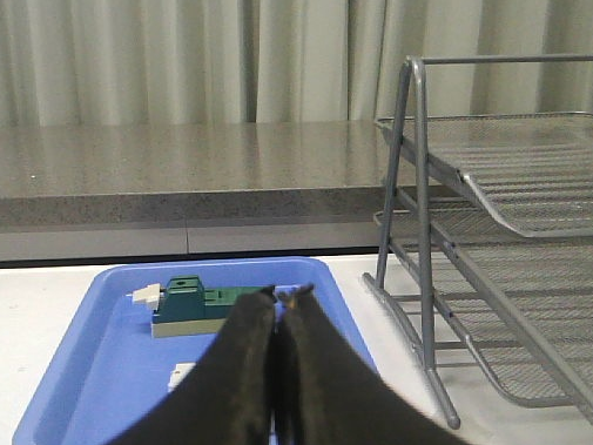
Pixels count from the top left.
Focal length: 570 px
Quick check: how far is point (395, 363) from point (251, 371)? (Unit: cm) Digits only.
46.3
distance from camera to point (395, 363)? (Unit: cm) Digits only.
52.9
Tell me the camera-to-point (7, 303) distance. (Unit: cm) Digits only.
63.7
